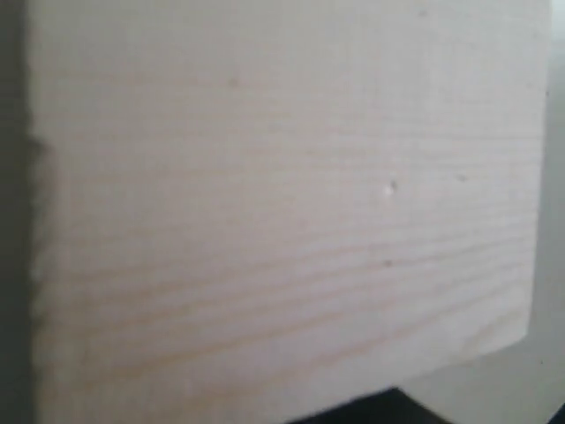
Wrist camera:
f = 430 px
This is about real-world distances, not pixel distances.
Between the point at (554, 295) and the point at (322, 386), how far is it?
around 8.8 in
Need to know the nearer one: the point at (547, 207) or the point at (322, 386).
the point at (322, 386)
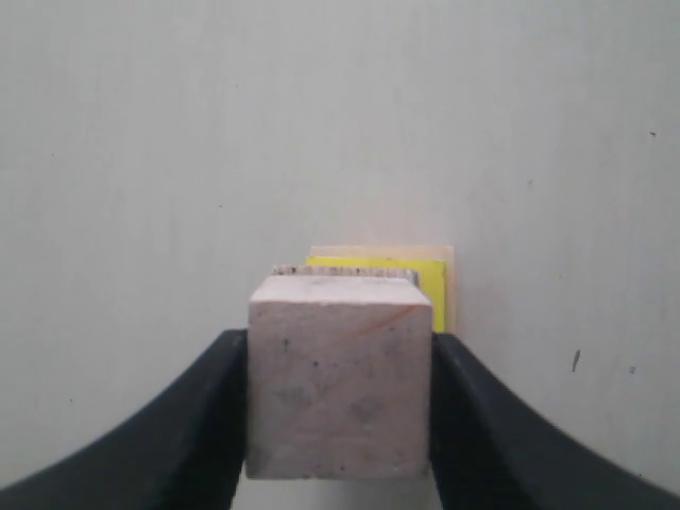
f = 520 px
Between the point at (47, 116) and the point at (565, 306), how far is it?
around 16.4 in
Need to know the nearer one: the point at (49, 187) or the point at (580, 272).
the point at (580, 272)
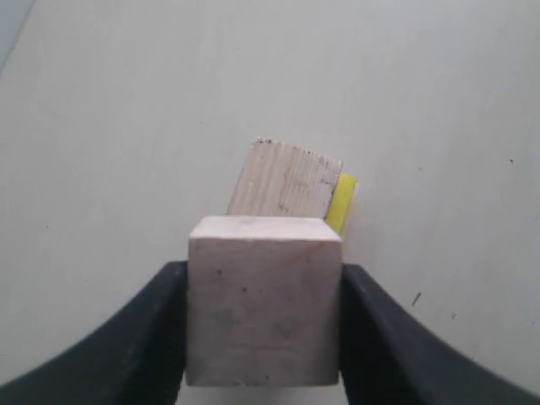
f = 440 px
Between the point at (51, 269) and the point at (107, 266), how far is it?
around 2.2 in
Need to know the nearer one: the point at (51, 269) or the point at (95, 352).
the point at (95, 352)
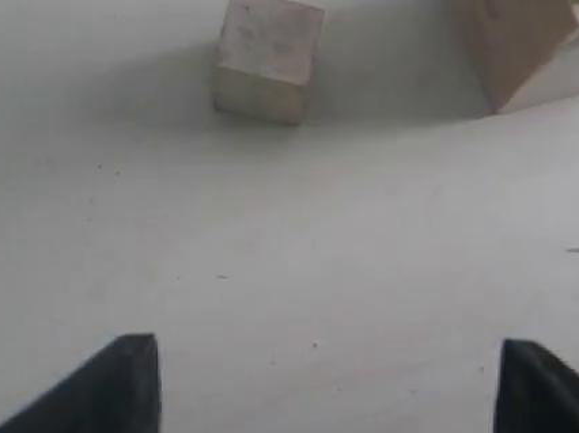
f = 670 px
Between the point at (235, 388) and the point at (260, 311), how far is it?
around 1.3 in
